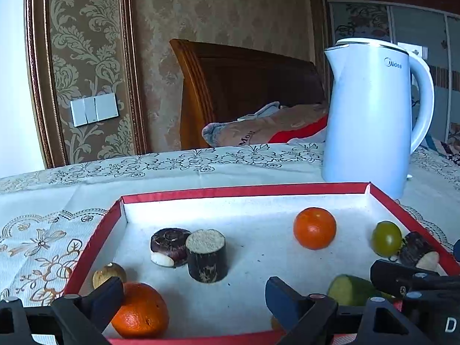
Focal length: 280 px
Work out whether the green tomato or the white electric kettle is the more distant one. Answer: The white electric kettle, it's more distant.
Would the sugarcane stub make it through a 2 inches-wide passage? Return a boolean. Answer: True
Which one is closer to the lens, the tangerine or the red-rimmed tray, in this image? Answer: The tangerine sits closer.
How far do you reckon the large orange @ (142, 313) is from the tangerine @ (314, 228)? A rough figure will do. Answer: Approximately 7 inches.
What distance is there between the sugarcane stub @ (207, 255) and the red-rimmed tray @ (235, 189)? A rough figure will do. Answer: Just about 5 inches.
